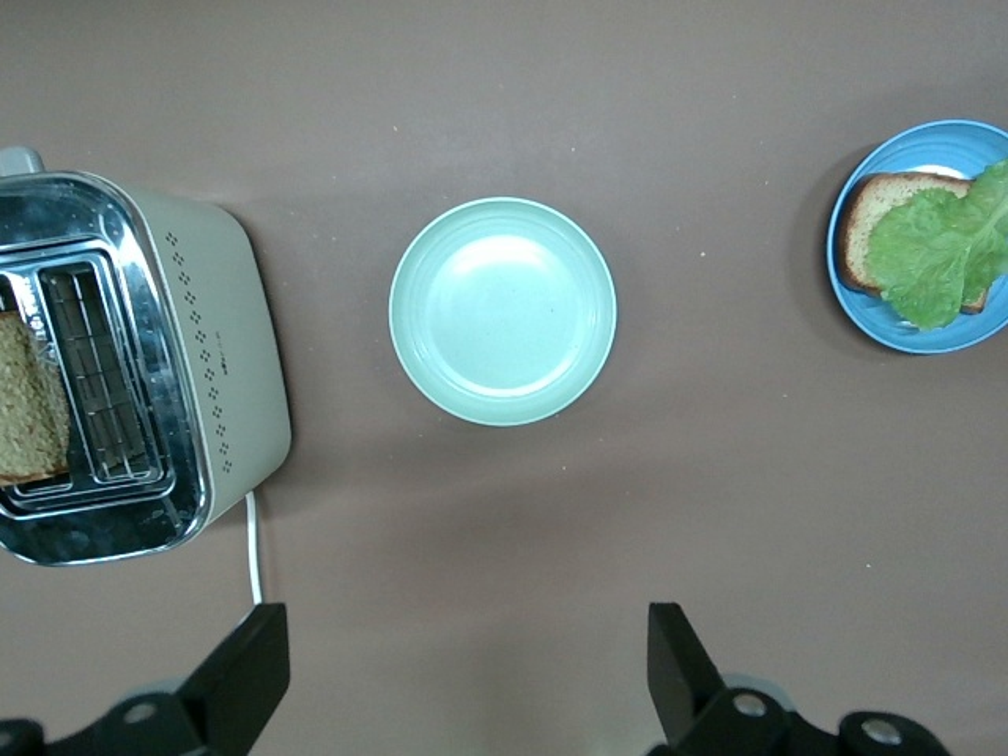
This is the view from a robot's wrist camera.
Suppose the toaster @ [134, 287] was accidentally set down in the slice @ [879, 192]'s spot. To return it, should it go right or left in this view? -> Left
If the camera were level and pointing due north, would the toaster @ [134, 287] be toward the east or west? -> West
